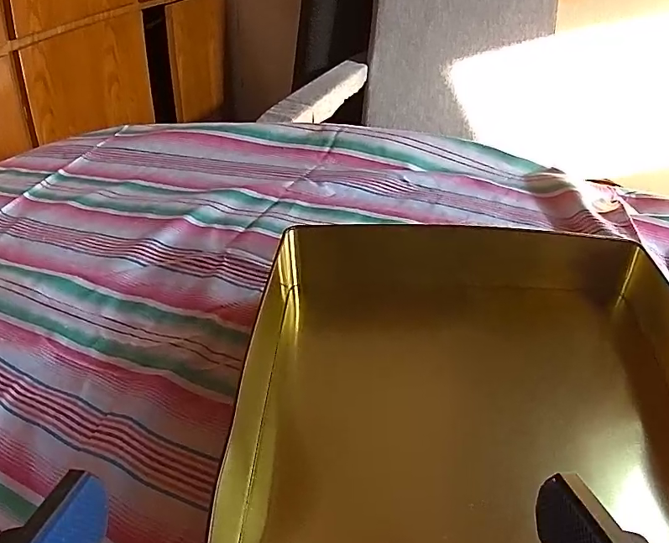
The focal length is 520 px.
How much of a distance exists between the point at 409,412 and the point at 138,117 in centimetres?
105.9

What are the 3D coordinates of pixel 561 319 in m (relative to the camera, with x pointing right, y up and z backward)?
(0.170, -0.033, -0.358)

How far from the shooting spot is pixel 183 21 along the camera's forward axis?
110.4cm

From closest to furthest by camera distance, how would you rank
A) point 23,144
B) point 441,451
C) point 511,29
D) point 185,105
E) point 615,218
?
point 441,451 < point 615,218 < point 23,144 < point 511,29 < point 185,105

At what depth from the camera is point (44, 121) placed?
83.5cm

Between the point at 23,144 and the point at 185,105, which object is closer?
the point at 23,144

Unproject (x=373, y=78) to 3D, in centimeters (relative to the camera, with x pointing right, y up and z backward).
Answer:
(8.4, 41.6, -105.4)

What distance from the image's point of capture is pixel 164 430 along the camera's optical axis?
281 mm

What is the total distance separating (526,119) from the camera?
3.227ft

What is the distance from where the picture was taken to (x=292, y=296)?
369 millimetres

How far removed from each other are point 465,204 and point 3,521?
0.469 m

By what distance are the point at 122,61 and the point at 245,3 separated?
0.481 m

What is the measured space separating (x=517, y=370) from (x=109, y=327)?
11.47 inches

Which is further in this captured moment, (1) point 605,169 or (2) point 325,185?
(1) point 605,169

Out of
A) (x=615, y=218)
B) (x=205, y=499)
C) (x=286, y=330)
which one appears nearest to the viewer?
(x=205, y=499)

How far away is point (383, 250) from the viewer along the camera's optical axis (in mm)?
376

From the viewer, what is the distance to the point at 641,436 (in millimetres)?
268

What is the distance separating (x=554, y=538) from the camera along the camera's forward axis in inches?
3.64

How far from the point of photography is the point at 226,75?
1.397m

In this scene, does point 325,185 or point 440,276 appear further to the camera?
point 325,185

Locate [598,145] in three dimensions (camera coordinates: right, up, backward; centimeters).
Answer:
(54.6, 27.1, -95.0)

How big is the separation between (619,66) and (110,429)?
1.052m

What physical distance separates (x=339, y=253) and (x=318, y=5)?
93.5 centimetres
